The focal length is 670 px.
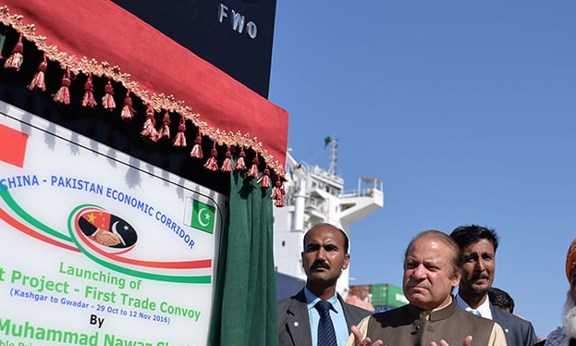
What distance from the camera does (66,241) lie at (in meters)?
2.16

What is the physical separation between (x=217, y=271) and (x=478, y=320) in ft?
4.17

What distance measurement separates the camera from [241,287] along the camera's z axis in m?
2.63

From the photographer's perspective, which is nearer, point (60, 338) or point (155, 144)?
point (60, 338)

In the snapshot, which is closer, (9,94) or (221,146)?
(9,94)

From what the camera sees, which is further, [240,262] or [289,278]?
[289,278]

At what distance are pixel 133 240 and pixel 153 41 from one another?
2.28 feet

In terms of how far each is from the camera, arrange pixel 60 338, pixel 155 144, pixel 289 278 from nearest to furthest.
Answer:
1. pixel 60 338
2. pixel 155 144
3. pixel 289 278

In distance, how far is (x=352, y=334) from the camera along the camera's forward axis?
3.02 metres

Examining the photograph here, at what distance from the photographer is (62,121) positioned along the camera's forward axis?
2266 mm

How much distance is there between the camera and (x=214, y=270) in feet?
8.83

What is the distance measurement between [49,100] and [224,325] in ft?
3.28

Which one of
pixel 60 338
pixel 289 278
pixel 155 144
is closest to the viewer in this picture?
pixel 60 338

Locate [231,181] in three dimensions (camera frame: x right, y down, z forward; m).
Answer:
(-0.22, 0.04, 2.71)

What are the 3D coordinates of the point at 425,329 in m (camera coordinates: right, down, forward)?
(0.64, 0.73, 3.02)

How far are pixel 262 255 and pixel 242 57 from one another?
2.82ft

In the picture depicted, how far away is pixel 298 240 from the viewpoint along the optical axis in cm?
2268

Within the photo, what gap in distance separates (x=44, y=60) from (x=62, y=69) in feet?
0.30

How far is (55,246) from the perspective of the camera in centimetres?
213

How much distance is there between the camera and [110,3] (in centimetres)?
232

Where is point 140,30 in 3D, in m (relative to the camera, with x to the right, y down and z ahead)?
(-0.49, -0.48, 2.41)

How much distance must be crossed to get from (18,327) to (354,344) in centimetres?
160

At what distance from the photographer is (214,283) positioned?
8.78 feet
